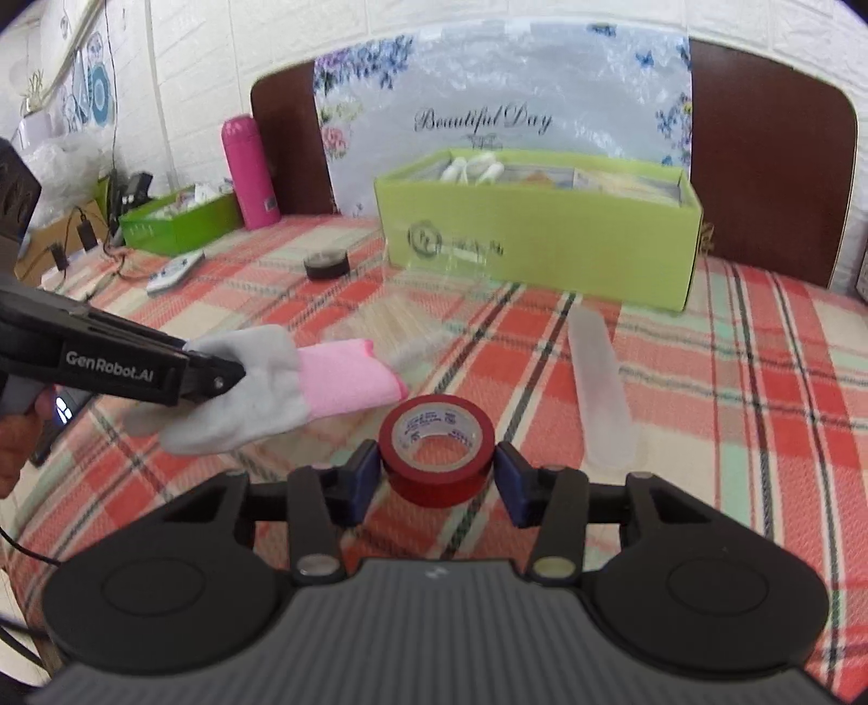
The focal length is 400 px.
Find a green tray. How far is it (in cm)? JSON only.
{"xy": [181, 220], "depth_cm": 52.1}
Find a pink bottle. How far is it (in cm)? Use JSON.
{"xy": [246, 168], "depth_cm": 54.7}
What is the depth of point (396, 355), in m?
0.267
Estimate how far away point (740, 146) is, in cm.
28.8
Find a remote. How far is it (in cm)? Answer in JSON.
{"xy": [173, 269], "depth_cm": 45.4}
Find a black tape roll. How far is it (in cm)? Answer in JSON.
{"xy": [325, 264], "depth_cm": 37.8}
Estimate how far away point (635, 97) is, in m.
0.319
